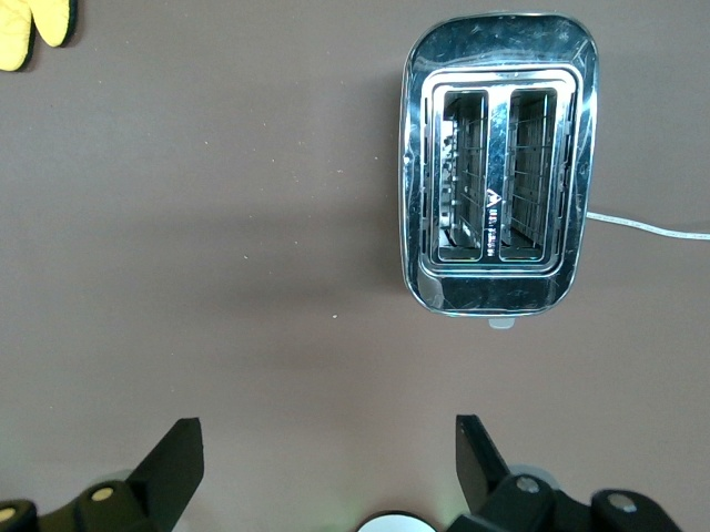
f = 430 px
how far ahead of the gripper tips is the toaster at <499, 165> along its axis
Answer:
197 millimeters or so.
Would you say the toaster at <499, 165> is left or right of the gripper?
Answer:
The toaster at <499, 165>? right.
